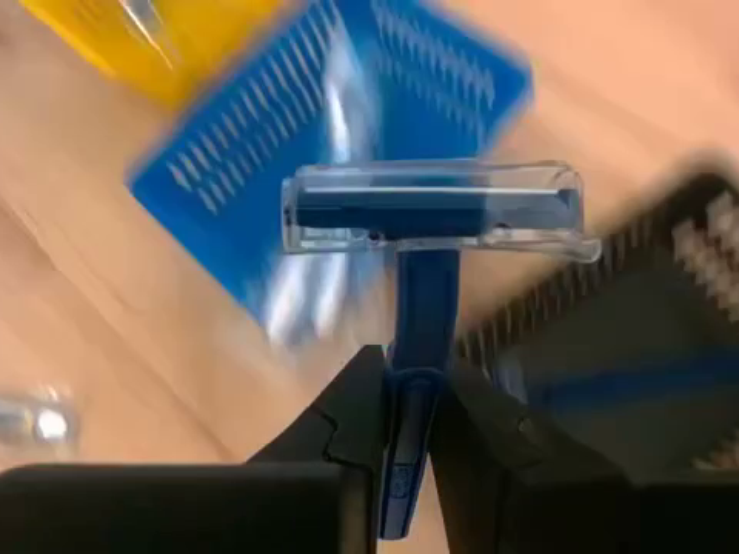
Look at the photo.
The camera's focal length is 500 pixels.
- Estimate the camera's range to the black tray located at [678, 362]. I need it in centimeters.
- 22.3 centimeters
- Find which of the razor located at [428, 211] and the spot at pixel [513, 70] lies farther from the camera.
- The spot at pixel [513, 70]
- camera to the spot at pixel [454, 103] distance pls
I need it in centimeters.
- 25.4 centimeters
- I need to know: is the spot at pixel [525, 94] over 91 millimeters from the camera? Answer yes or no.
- Yes
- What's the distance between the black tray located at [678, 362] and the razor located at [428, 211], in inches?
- 8.1 inches
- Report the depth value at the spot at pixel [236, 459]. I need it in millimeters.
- 245 millimeters
